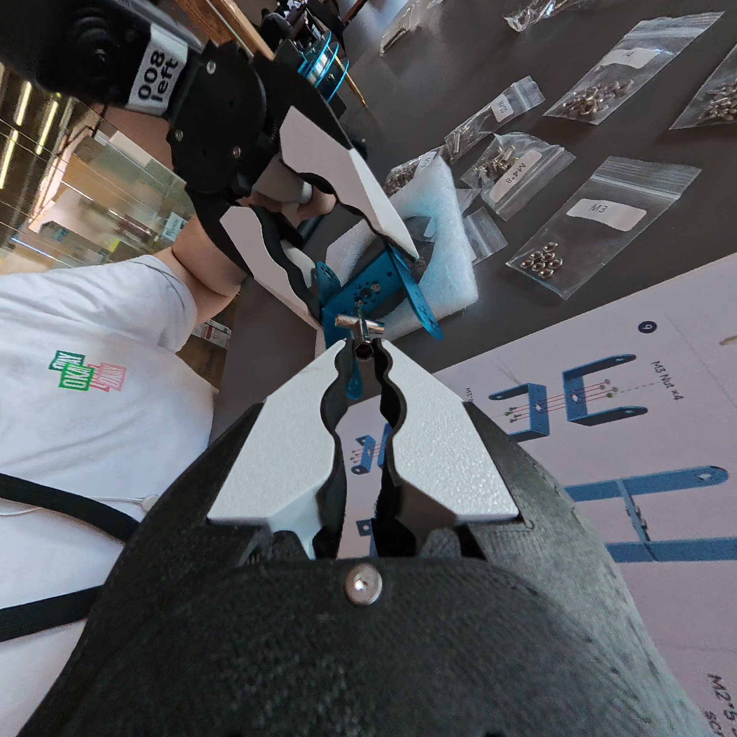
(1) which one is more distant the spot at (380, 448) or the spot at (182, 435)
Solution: The spot at (182, 435) is deeper.
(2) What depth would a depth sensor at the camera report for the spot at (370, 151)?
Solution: Somewhere near 33.1cm.
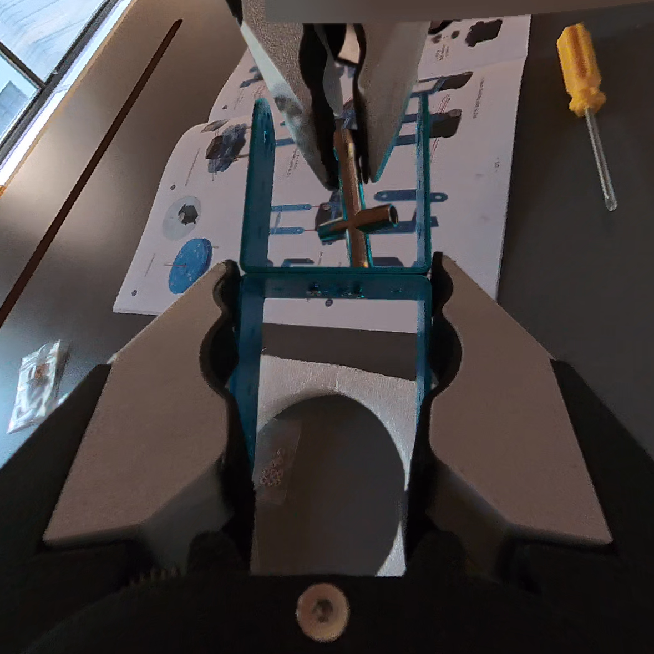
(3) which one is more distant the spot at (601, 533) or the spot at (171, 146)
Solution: The spot at (171, 146) is deeper.
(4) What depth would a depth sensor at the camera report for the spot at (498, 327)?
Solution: Somewhere near 10.0cm.
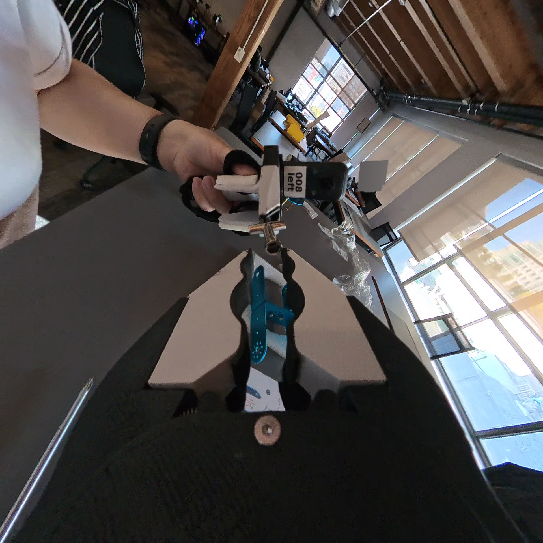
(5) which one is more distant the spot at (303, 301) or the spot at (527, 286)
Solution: The spot at (527, 286) is deeper.
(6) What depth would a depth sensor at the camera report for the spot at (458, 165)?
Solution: Somewhere near 433.6cm.
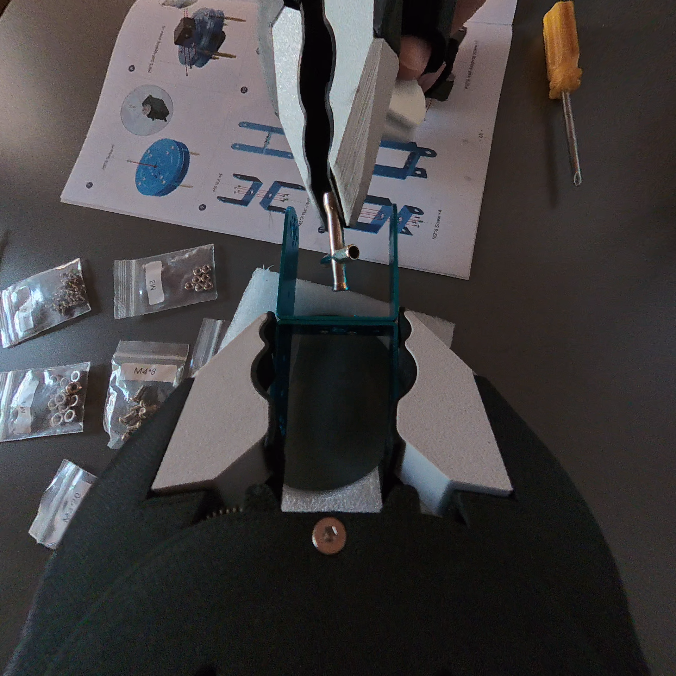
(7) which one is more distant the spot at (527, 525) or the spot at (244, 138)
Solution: The spot at (244, 138) is deeper.
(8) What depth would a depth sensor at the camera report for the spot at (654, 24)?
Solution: Somewhere near 20.2cm.
